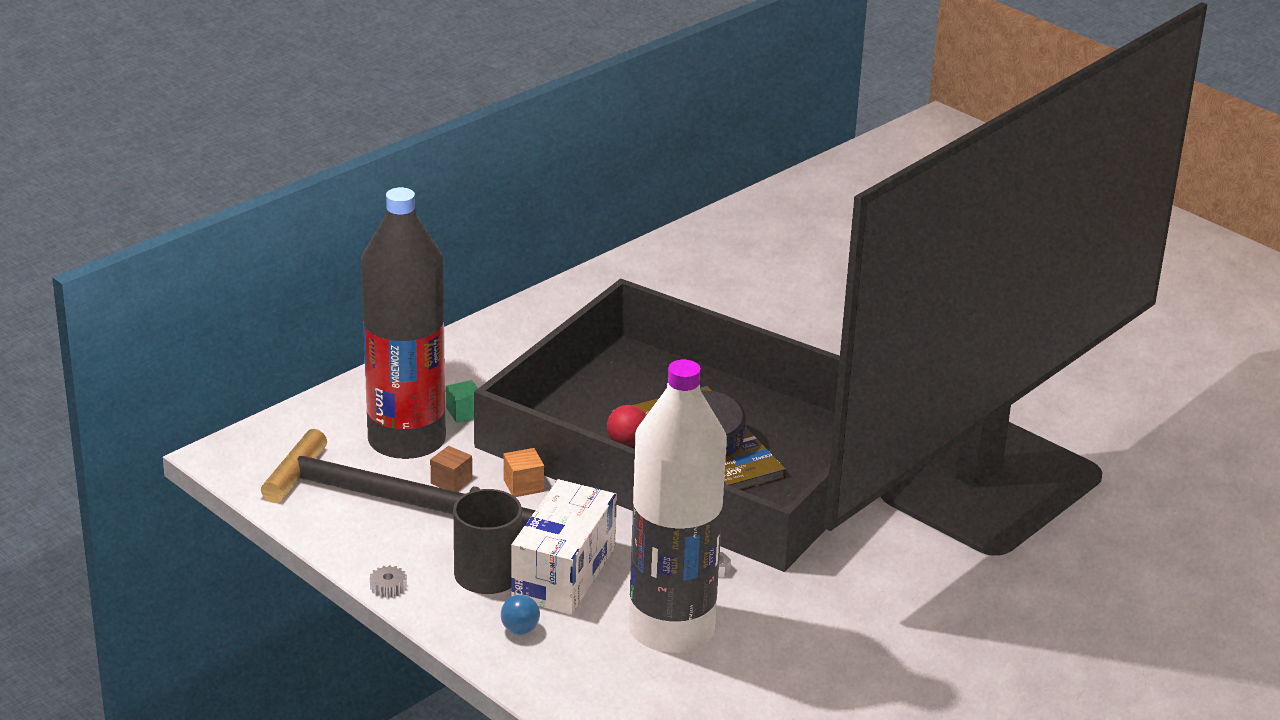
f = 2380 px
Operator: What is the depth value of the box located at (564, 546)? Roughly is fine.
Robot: ~2.4 m
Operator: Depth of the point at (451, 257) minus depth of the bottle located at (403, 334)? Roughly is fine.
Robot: ~0.5 m
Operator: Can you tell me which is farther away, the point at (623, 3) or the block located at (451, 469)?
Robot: the point at (623, 3)
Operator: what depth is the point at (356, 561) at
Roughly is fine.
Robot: ~2.5 m
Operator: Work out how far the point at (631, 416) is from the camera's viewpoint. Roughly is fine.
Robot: ~2.6 m
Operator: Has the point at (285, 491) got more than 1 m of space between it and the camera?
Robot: yep
